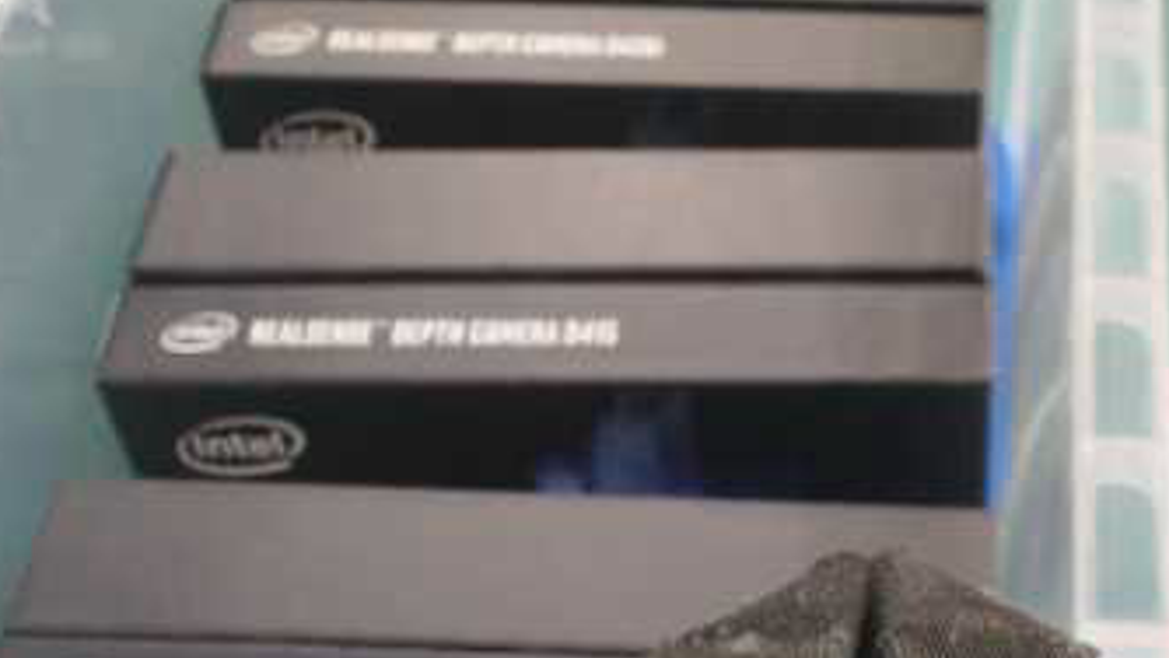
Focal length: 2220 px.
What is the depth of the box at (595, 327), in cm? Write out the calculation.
Actual size ≈ 14.3 cm
Edge pixels: (113, 327), (988, 327)
Size in pixels = 988 - 113 = 875 px
Distance = focal length · actual size / size in pixels = 2220 · 14.3 / 875 = 36.3 cm
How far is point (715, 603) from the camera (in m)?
0.32
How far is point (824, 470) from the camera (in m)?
0.36
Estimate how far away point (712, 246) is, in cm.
37.2
